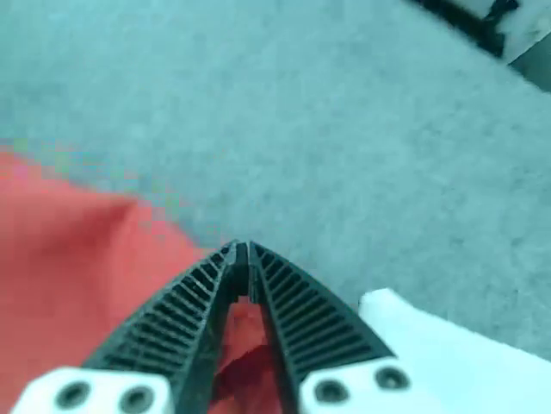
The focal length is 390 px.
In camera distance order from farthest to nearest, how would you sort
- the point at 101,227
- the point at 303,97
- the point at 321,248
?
the point at 303,97
the point at 321,248
the point at 101,227

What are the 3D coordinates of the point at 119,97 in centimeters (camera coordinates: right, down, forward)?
(-7.8, -5.4, 20.3)

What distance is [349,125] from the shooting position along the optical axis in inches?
9.53

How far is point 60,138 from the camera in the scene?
187 millimetres

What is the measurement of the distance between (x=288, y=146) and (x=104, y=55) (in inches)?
4.33

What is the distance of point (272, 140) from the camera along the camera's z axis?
222mm

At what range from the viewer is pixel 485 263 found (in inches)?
9.19

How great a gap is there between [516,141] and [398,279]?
151mm

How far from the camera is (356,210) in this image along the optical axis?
0.221 m

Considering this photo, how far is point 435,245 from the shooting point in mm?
228

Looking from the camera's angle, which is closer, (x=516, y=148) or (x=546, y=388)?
(x=546, y=388)

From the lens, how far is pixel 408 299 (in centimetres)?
20.9

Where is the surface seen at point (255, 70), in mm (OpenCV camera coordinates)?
(-9, -79, 236)

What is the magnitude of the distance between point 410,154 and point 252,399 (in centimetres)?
17.1

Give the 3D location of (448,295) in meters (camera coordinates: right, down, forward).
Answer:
(0.098, 0.051, 0.218)

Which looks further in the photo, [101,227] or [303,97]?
[303,97]

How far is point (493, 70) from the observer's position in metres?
0.300

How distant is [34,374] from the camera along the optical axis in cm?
15.1

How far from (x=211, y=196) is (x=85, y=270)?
0.066m

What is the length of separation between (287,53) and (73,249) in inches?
6.63

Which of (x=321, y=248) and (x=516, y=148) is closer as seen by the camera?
(x=321, y=248)

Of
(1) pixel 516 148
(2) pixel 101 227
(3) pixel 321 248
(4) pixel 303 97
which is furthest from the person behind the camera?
(1) pixel 516 148

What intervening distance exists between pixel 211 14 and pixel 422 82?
0.489 ft
